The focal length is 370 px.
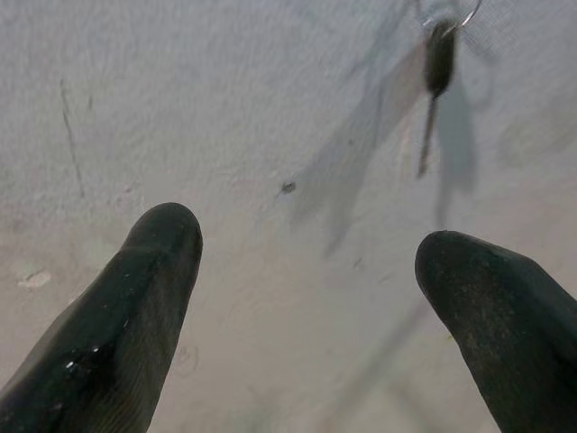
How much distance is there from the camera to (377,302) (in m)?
0.284

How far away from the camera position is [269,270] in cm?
24.1

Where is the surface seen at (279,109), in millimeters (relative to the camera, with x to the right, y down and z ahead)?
(-5, -56, 191)

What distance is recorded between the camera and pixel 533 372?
0.063 meters

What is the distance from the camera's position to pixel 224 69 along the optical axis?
0.174 m

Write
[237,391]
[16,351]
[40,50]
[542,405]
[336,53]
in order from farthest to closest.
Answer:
1. [237,391]
2. [16,351]
3. [336,53]
4. [40,50]
5. [542,405]

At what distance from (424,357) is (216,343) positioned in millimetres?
196

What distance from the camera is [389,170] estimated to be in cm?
22.5

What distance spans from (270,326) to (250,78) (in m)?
0.172

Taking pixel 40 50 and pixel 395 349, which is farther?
pixel 395 349

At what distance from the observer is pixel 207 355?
0.266 meters

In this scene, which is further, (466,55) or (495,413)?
(466,55)

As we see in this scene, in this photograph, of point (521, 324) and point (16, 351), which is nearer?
point (521, 324)

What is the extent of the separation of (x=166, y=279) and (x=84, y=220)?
144 mm

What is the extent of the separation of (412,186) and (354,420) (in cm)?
25.9

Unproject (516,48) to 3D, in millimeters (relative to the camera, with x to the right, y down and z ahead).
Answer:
(128, -96, 205)

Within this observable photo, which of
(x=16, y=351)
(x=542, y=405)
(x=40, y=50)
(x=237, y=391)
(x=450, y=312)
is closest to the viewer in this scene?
(x=542, y=405)

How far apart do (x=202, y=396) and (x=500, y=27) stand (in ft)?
1.043

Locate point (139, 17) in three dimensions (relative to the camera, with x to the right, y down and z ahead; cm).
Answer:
(-6.4, -8.5, 15.5)

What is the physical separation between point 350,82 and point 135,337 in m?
0.171

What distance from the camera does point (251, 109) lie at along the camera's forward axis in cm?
18.7

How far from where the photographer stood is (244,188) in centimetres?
20.8

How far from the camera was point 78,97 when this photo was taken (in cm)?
16.3
